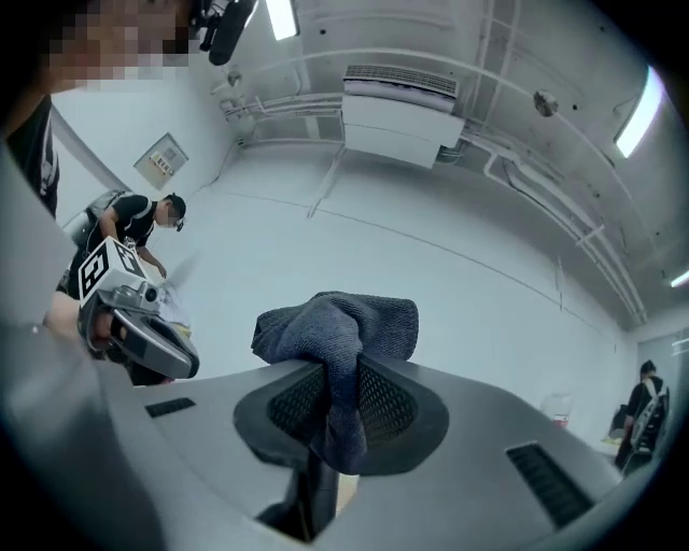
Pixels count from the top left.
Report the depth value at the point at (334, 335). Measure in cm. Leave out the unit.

9.1

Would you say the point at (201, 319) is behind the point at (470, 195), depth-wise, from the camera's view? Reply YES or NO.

NO

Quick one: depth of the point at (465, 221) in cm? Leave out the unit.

123.2

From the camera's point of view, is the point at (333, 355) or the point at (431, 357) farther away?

point at (431, 357)

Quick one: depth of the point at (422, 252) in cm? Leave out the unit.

113.8

